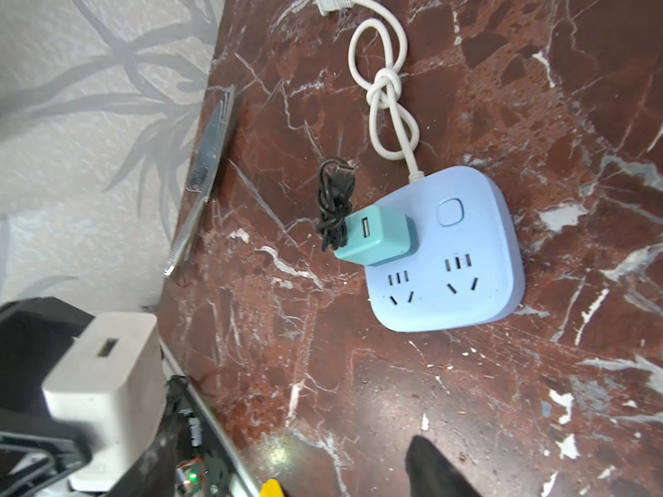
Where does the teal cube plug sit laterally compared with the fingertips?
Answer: right 5.5 centimeters
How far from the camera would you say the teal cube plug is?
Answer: 20.5 centimeters
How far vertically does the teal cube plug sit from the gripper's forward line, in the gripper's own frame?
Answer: up 1.5 centimeters
